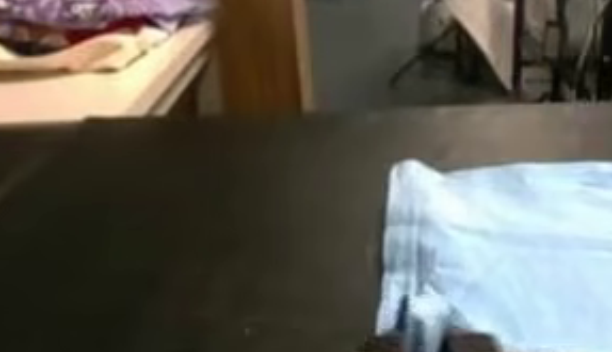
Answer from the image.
Point (242, 182) and point (559, 73): which of them is farther from the lens? -> Point (559, 73)
Which object, point (397, 22) or point (308, 295), has more distance to the camera? -> Point (397, 22)
Is it the case that point (472, 261) is closer to the camera than point (485, 39)? Return a boolean. -> True
If you stretched a string from point (559, 73) straight to point (485, 39), how long would it be? -> Around 937 millimeters
What is the distance between the camera and point (476, 184)? -> Around 425 millimeters
